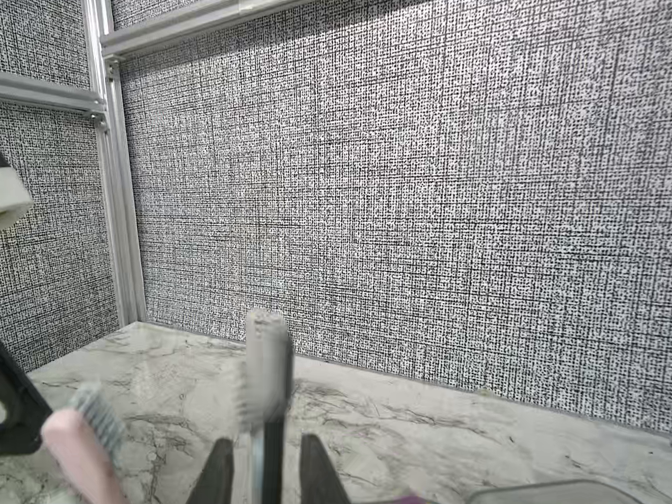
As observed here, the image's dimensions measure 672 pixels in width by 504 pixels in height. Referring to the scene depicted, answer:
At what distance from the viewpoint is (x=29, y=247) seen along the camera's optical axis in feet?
1.48

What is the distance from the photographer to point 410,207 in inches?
18.53

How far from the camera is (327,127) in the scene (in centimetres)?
49.1

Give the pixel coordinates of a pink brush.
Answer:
(86, 458)

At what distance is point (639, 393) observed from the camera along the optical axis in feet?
1.36

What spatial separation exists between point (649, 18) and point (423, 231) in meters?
0.26

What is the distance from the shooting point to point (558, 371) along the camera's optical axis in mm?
434

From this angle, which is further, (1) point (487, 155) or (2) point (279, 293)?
(2) point (279, 293)

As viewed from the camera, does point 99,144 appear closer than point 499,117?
No

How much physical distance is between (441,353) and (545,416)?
0.11m

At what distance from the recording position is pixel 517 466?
0.34m

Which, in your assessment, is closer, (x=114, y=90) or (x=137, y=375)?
(x=137, y=375)

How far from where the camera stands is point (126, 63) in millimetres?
577

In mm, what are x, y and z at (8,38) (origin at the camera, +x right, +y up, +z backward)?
(-479, 295, -424)

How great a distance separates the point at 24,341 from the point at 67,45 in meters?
0.46

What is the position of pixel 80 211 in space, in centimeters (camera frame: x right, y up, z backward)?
(-45.3, 6.8, -53.1)

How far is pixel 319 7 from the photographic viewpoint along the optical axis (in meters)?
0.47

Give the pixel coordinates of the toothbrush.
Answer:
(268, 379)

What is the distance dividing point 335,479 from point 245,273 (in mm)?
515
